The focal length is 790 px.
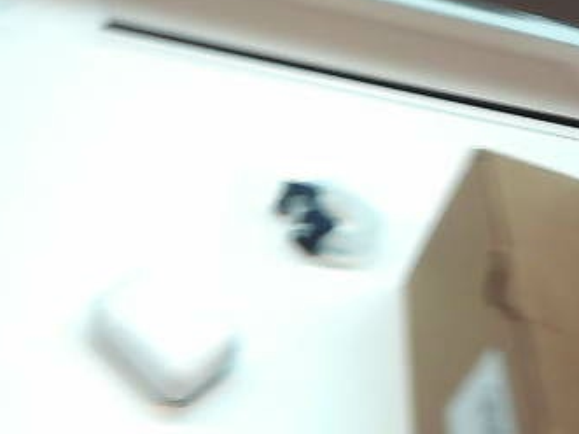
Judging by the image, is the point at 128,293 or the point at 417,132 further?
the point at 417,132

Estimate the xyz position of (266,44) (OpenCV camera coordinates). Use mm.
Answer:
(-15, -117, 537)

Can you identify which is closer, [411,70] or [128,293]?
[128,293]

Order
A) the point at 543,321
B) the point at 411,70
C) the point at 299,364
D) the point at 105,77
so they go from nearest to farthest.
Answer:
the point at 543,321
the point at 299,364
the point at 105,77
the point at 411,70

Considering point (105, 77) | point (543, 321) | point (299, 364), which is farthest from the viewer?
point (105, 77)

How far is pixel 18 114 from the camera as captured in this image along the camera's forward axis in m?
0.41

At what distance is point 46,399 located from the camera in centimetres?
29.3

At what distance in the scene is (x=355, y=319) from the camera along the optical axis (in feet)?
1.22

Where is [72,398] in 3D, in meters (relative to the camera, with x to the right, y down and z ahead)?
(-0.081, 0.067, 0.296)

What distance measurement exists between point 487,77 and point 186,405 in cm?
39.7

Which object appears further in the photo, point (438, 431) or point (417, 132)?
point (417, 132)

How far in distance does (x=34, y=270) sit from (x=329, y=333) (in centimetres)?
13.2

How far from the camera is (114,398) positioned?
0.30 m

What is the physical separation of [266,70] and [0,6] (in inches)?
6.47

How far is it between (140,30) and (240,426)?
0.28 metres

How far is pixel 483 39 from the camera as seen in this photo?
2.166 feet

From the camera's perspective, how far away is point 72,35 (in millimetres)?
474

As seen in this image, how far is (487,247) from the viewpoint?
0.30 metres

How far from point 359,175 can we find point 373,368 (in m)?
0.14

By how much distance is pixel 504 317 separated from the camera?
10.76 inches

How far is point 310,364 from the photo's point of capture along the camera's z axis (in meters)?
0.34

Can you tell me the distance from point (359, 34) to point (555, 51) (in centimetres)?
20.0

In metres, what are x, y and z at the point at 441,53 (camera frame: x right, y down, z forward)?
(0.118, -0.127, 0.614)
